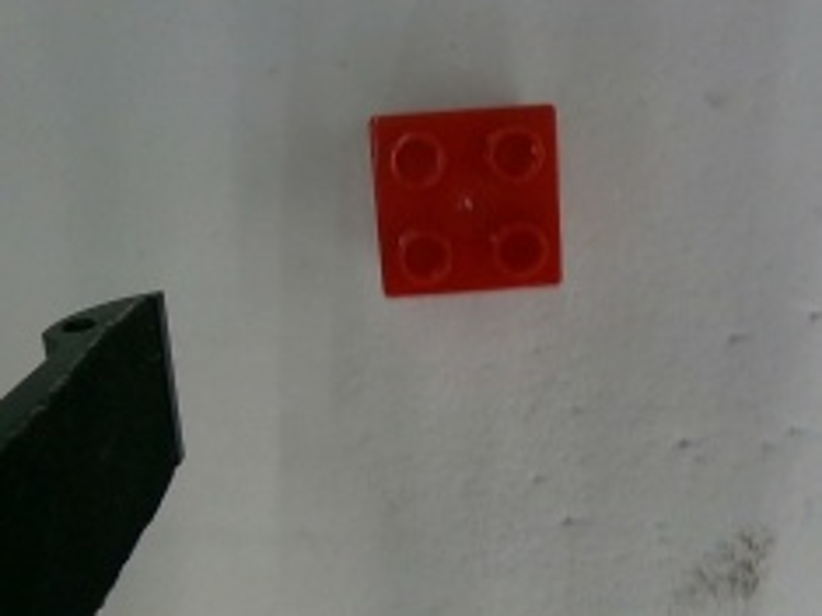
Input: Any idea how wide the small red toy brick seen at (x=466, y=197) is? Give it in metres. A rough figure will do. Digits only.
Output: 0.04
